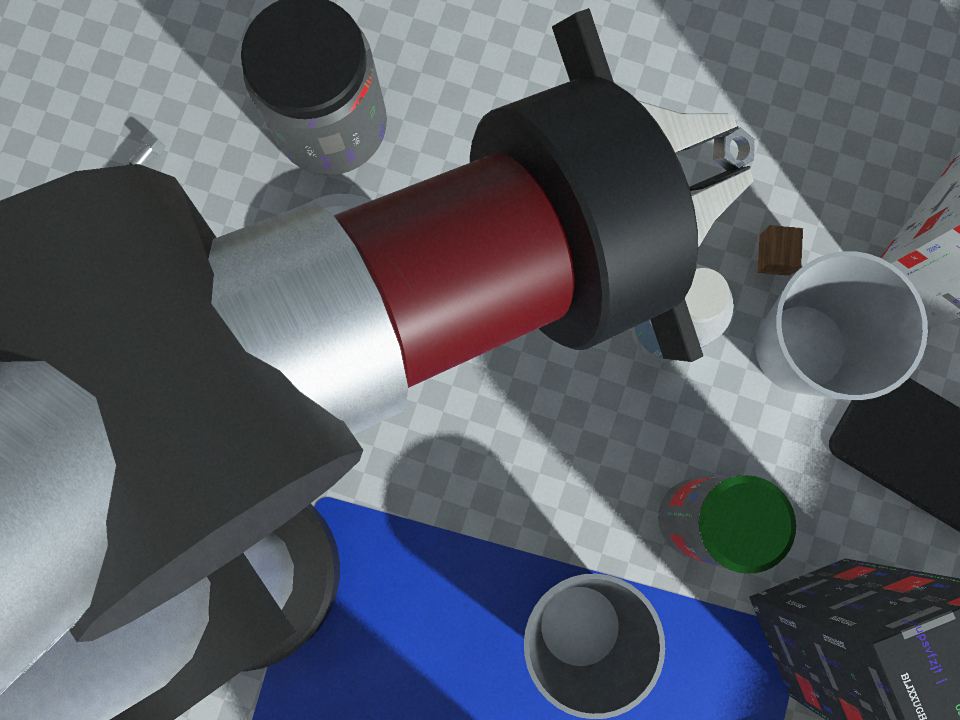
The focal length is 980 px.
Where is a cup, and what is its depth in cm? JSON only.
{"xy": [844, 329], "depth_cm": 67.3}
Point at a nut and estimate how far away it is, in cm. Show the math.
Location: (743, 150)
Opposite edges: (713, 159), (754, 141)
Size in pixels = sqrt((754 - 713)^2 + (159 - 141)^2) = 45 px
True size ≈ 1.6 cm
Depth = focal length * true size / size in pixels = 980 * 1.6 / 45 = 34.8 cm
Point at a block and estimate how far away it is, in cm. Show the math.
Location: (780, 250)
Opposite edges: (779, 274), (781, 226)
Size in pixels = sqrt((781 - 779)^2 + (274 - 226)^2) = 48 px
True size ≈ 3.2 cm
Depth = focal length * true size / size in pixels = 980 * 3.2 / 48 = 65.3 cm
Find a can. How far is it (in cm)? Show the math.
Location: (729, 522)
Opposite edges: (714, 564), (741, 476)
Size in pixels = sqrt((741 - 714)^2 + (564 - 476)^2) = 92 px
True size ≈ 5.0 cm
Depth = focal length * true size / size in pixels = 980 * 5.0 / 92 = 53.3 cm
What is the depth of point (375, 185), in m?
0.697
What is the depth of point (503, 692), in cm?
64.9
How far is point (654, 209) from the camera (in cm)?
29.3
